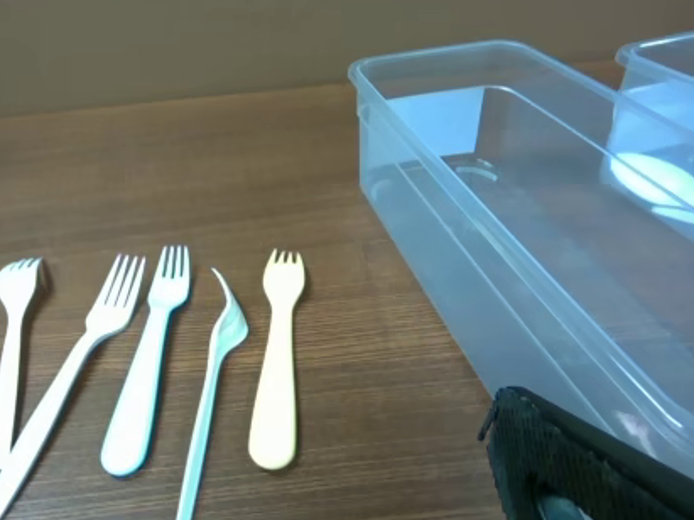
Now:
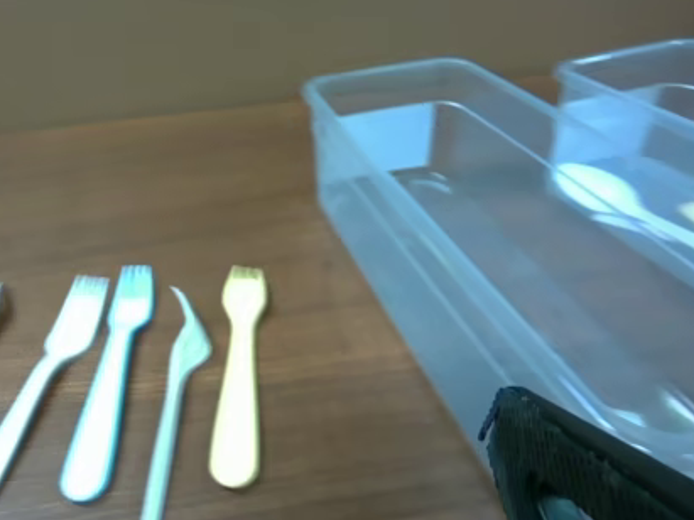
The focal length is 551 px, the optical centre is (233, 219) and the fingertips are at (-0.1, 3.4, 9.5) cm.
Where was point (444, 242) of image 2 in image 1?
[500, 229]
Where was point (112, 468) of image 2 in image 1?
[150, 445]
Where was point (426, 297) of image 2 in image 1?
[475, 286]
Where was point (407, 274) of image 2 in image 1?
[455, 261]
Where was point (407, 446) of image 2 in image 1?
[450, 436]
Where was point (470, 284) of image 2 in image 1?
[526, 273]
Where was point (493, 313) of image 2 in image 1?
[552, 303]
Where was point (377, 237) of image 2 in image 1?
[423, 223]
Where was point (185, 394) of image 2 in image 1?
[222, 375]
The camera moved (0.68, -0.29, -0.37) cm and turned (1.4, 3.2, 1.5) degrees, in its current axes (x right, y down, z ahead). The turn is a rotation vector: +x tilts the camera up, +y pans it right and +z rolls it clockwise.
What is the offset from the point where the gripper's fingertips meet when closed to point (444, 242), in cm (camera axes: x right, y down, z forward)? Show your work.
In image 1: (500, 229)
Lens distortion: small
Without the rotation = (500, 229) rotated by (-1.4, -3.2, -1.5) degrees = (463, 236)
Disparity in x = 463 - 444 = 19 px
Pixels from centre = 463 - 233 = 230 px
Depth = (focal length · move right - pixels from centre · move ahead) / disparity = (551 · 0.68 - 230 · (-0.37)) / 19 = (374.68 - (-85.1)) / 19 = 459.78 / 19 = 24.2 cm
Right of the camera = (x - centre x) · depth / focal length = (444 - 233) · 24.2 / 551 = 9.3 cm
Down from the camera = (y - centre y) · depth / focal length = (242 - 219) · 24.2 / 551 = 1.0 cm
From the fingertips = (right, down, depth) - fingertips = (9.3, 1.0, 24.2) - (-0.1, 3.4, 9.5) = (9.4, -2.4, 14.7) cm
Would closing now pinch that exact spot? no
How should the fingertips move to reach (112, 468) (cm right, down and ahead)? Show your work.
In image 1: (150, 445)
Lens distortion: small, but the shift is too small to rely on once the turn is undone
Depth by eye ≈ 26.8 cm
Right of the camera = (x - centre x) · depth / focal length = (112 - 233) · 26.8 / 551 = -5.9 cm
Down from the camera = (y - centre y) · depth / focal length = (468 - 219) · 26.8 / 551 = 12.1 cm
From the fingertips = (right, down, depth) - fingertips = (-5.9, 12.1, 26.8) - (-0.1, 3.4, 9.5) = (-5.8, 8.7, 17.3) cm
Would closing now pinch that exact spot? no
